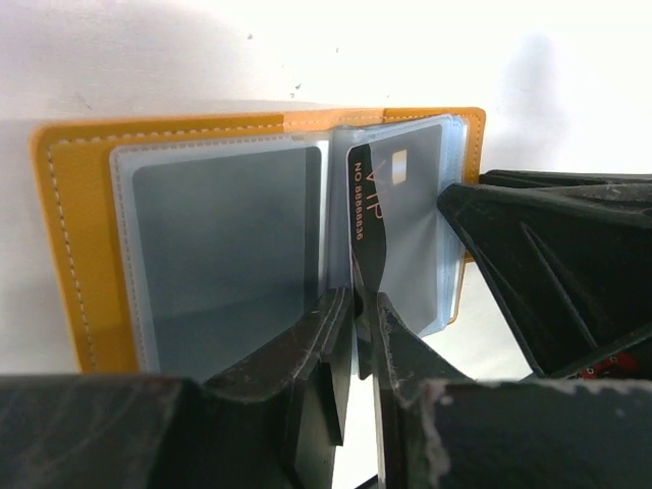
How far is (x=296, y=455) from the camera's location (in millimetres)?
68

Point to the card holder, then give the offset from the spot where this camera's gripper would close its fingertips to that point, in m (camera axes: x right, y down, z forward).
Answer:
[78,225], offset (-0.069, -0.023, -0.039)

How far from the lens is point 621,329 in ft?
0.42

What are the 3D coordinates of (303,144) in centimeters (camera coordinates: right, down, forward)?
(-0.7, -3.0, 13.6)

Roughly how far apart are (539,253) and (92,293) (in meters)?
0.14

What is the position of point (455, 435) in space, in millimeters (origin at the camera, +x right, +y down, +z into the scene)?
(9, 13, 30)

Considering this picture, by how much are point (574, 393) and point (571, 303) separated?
5.06 inches

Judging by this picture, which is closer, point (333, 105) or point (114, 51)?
point (114, 51)

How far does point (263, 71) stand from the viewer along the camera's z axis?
0.404 feet

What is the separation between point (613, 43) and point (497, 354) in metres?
0.20

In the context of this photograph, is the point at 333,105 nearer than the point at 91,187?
No

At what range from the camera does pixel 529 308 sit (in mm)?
153

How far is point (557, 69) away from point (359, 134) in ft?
0.43

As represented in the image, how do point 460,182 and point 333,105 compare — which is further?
point 460,182

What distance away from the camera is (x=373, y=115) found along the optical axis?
150 mm

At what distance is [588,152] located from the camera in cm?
25.4

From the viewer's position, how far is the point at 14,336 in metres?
0.11

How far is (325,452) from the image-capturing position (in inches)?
4.14

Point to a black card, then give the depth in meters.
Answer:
(368,195), 0.153 meters
